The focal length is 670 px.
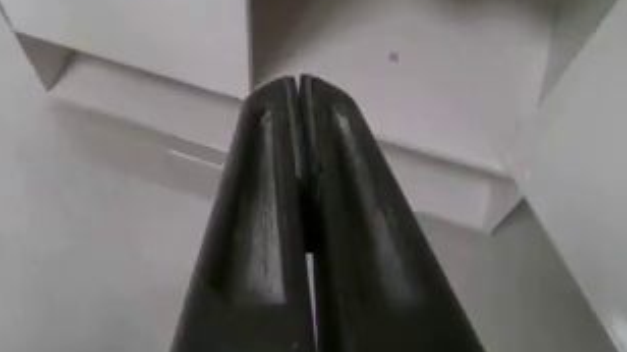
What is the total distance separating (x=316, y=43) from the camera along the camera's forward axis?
2.402 ft

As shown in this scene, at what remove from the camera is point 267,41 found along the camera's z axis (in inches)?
28.89

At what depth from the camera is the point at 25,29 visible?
748 millimetres

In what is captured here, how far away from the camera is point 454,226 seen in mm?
771

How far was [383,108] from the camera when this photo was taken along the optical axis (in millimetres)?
693

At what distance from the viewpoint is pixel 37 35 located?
2.474ft

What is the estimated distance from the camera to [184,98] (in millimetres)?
804
